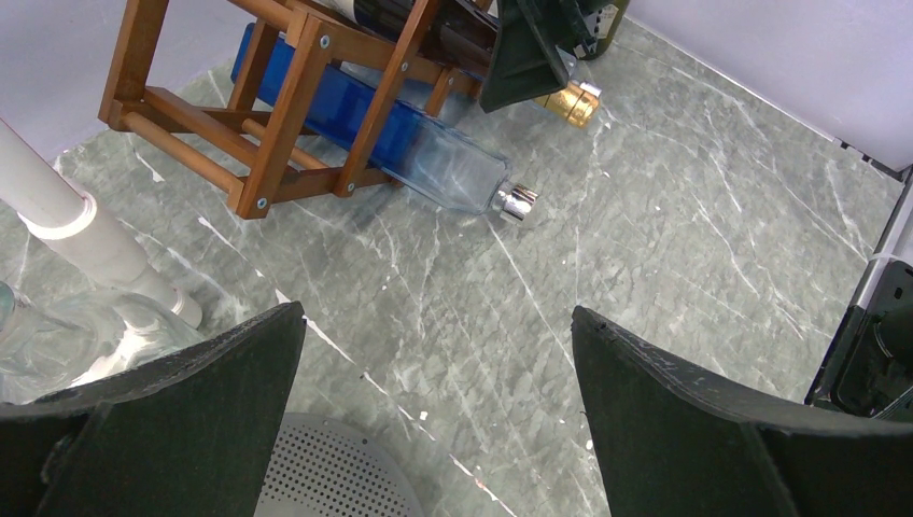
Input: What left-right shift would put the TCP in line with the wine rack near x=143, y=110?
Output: About 20.7cm left, I think.
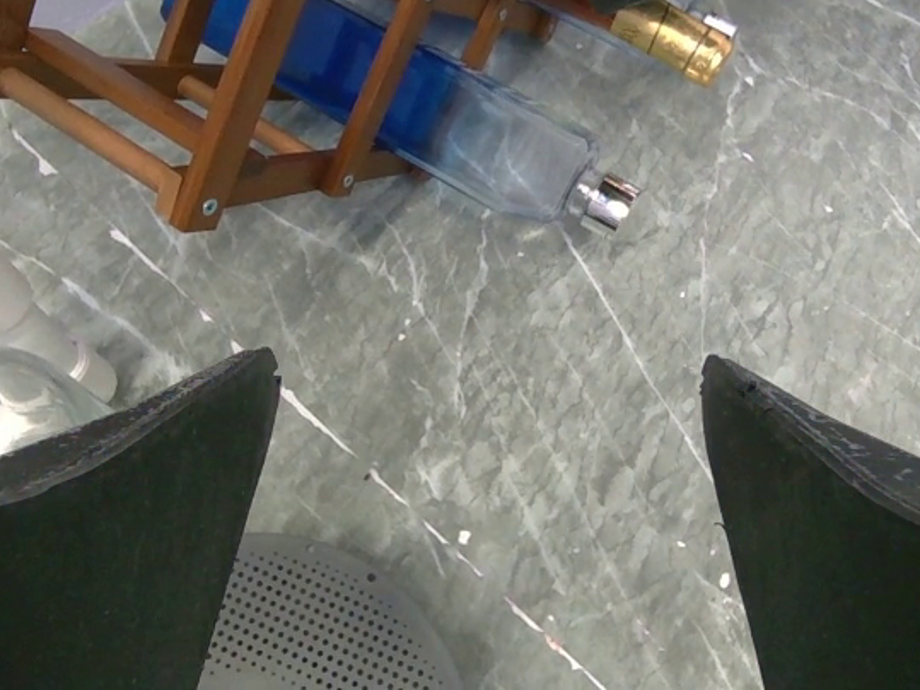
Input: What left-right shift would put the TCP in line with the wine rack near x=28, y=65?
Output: About 21.0cm left, I think.
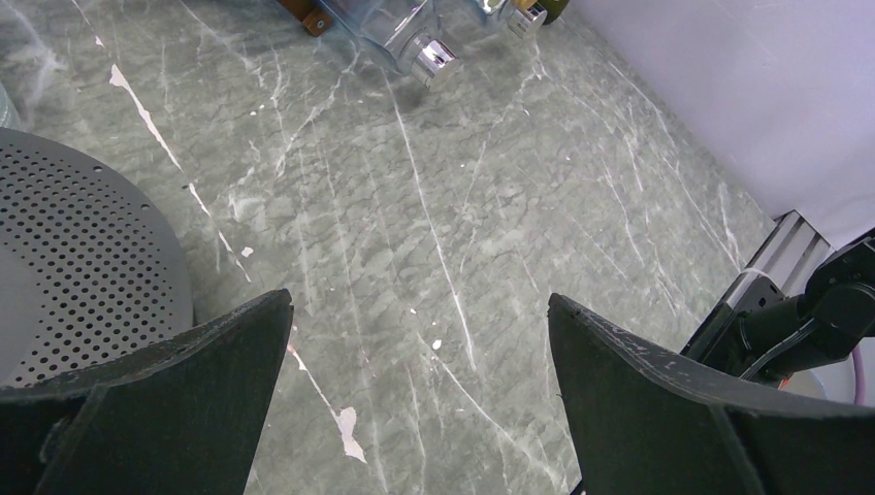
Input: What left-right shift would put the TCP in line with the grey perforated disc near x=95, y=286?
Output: About 14.5cm left, I think.
